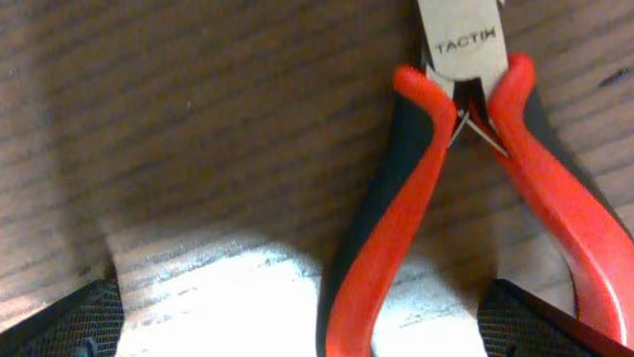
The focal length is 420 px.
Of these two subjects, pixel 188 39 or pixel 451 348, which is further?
pixel 451 348

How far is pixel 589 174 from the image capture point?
0.09 m

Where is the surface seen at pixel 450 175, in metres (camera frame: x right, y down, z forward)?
(0.028, -0.001, 0.088)

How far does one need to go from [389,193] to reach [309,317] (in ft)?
0.13

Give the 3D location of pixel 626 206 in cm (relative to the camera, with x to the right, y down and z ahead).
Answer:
(6.7, 0.6, 9.2)

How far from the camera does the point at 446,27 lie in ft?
0.23

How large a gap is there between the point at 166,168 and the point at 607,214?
86 mm

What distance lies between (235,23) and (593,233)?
78 mm

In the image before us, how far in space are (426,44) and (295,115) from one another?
2.8 cm

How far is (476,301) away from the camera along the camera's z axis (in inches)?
3.90

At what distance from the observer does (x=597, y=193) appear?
0.292 ft

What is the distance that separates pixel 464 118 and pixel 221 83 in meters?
0.05

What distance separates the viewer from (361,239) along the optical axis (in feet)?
0.27

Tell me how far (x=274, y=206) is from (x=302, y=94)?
0.98 inches

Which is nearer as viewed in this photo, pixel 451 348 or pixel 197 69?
pixel 197 69

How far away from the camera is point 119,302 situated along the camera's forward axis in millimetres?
93

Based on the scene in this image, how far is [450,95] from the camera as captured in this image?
7.3cm

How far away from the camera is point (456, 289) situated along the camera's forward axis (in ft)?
0.32

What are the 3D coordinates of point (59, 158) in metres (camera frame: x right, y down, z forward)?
(-0.054, -0.004, 0.084)

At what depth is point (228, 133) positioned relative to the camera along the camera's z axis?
0.08 m
